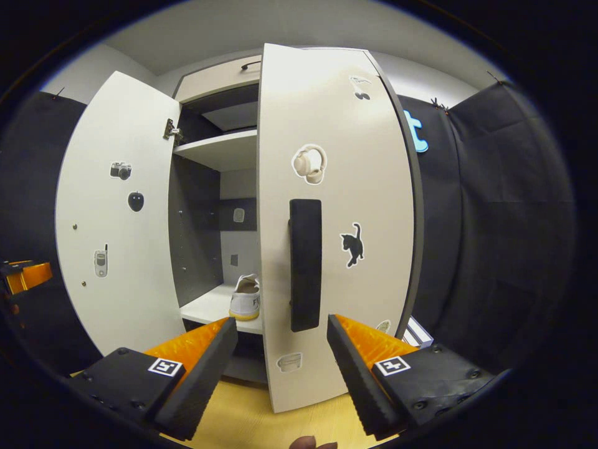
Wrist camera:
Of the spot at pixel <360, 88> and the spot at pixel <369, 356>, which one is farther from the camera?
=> spot at pixel <360, 88>
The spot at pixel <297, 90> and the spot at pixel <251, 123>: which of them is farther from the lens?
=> spot at pixel <251, 123>
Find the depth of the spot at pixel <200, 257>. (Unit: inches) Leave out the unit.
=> 20.0
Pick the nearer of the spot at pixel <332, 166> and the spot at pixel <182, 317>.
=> spot at pixel <332, 166>
